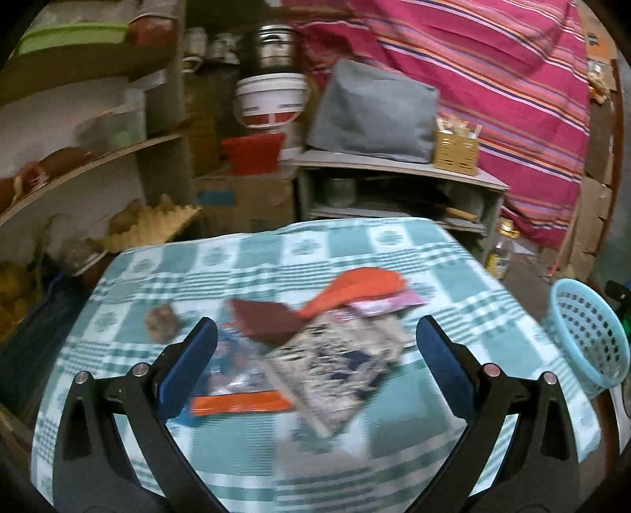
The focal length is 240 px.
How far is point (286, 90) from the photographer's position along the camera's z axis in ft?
2.582

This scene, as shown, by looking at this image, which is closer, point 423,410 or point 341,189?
point 423,410

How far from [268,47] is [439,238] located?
89.1cm

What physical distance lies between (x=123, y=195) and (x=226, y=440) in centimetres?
86.6

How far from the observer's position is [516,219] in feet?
3.388

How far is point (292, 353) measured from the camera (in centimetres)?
20.5

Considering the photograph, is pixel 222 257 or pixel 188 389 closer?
pixel 188 389

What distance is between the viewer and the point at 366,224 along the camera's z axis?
0.477 meters

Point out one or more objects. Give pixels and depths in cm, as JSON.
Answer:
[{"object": "slack desk", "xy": [394, 454], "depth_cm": 14.3}, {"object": "wrappers", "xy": [335, 355], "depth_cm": 20.2}]

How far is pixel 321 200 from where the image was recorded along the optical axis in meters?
0.933

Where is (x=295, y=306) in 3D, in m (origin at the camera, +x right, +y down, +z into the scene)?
(-0.025, 0.069, 0.305)

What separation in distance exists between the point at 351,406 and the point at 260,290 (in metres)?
0.208

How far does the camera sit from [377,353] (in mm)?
202

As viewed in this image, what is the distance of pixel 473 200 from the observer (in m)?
0.765

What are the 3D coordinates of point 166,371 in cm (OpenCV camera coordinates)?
(-5.0, 4.1, 6.4)

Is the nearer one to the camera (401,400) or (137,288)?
(401,400)

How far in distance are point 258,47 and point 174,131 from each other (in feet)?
1.533

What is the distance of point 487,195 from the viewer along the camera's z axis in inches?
28.30
